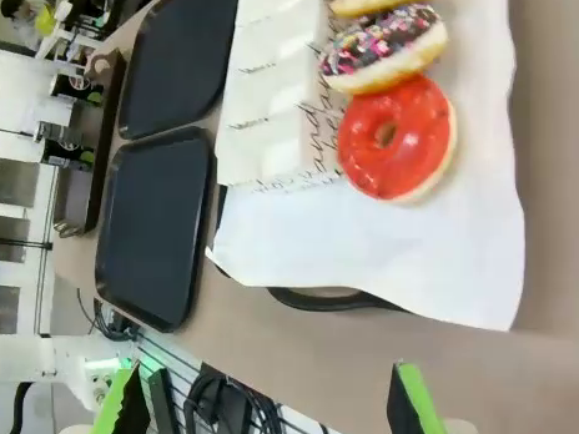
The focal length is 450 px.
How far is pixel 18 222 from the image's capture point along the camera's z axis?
3.573 m

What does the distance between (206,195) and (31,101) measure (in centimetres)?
391.1

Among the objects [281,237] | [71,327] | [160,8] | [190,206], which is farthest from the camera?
[71,327]

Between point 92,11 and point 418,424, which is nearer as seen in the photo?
point 418,424

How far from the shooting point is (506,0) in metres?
0.249

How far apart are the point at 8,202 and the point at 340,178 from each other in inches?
159.50

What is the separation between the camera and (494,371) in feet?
0.852

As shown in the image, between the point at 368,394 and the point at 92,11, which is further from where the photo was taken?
the point at 92,11

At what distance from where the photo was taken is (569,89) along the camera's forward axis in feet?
0.813

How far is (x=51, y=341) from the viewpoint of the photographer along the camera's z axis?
910 mm

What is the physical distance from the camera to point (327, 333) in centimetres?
36.8

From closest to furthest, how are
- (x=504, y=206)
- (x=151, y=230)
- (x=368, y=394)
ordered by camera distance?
(x=504, y=206), (x=368, y=394), (x=151, y=230)

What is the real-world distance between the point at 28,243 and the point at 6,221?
29.4cm

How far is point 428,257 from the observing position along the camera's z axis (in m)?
0.291

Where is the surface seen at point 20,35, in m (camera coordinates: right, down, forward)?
(-2.111, -1.503, 2.969)

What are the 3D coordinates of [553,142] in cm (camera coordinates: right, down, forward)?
(17.0, -5.0, 25.4)

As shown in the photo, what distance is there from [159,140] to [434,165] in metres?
0.472

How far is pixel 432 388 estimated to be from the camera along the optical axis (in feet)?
0.950

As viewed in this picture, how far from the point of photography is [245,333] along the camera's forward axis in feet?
1.449

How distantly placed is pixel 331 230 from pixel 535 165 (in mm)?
170

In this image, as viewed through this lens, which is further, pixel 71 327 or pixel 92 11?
pixel 71 327

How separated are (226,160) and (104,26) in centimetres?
304.8

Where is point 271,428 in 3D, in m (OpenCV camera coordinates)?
(-0.022, 0.298, 0.590)
